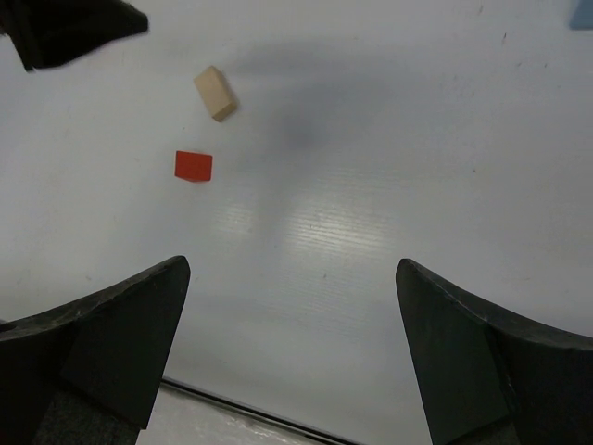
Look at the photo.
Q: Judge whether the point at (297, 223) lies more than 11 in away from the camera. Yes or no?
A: Yes.
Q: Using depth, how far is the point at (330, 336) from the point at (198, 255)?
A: 16.7 cm.
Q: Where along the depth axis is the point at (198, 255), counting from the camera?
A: 39.6 cm.
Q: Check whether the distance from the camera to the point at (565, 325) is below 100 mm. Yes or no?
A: No.
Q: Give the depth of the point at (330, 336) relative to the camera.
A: 33.3 cm.
